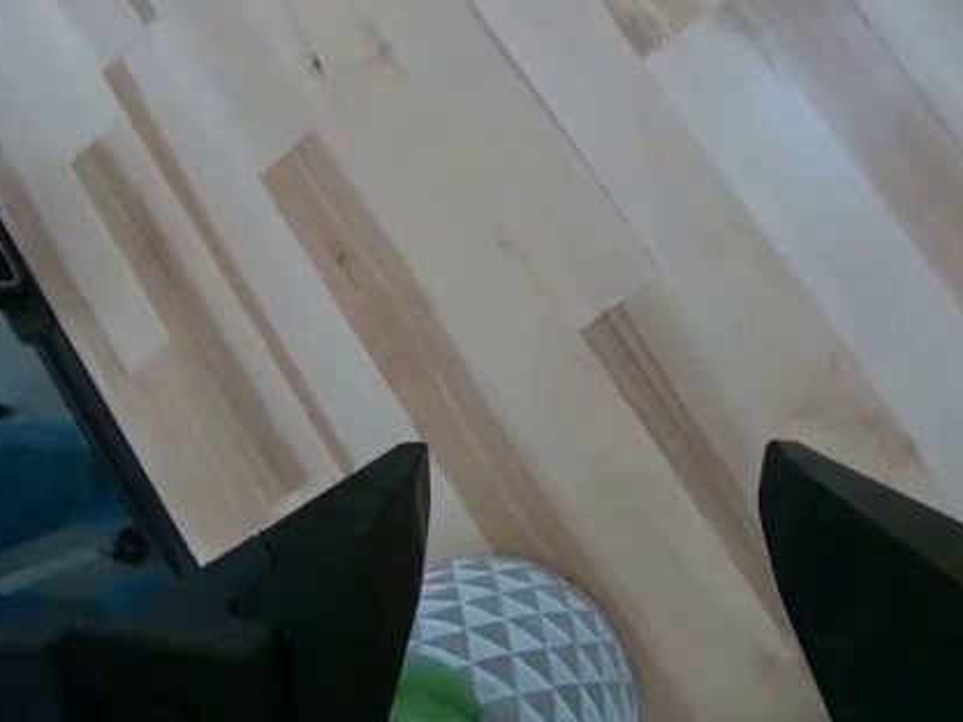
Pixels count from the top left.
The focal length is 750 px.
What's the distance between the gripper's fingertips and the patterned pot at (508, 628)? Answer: 175 millimeters
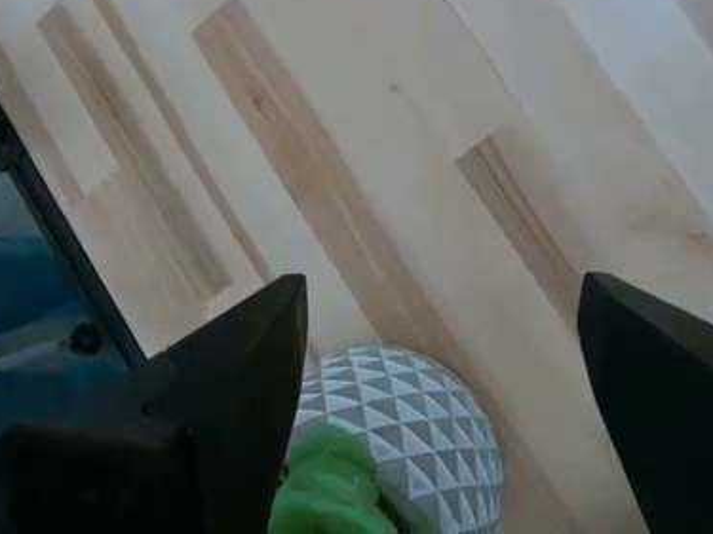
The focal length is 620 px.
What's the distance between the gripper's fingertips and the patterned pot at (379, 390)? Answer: 174 millimeters
